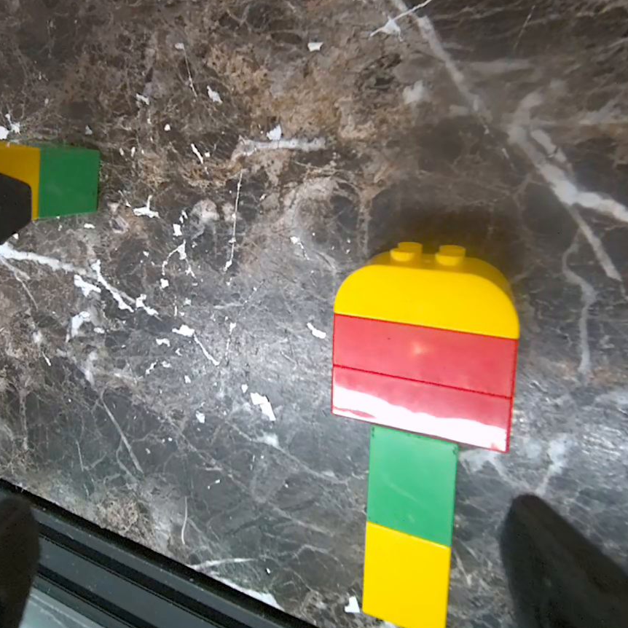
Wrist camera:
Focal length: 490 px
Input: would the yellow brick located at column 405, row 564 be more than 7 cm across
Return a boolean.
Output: false
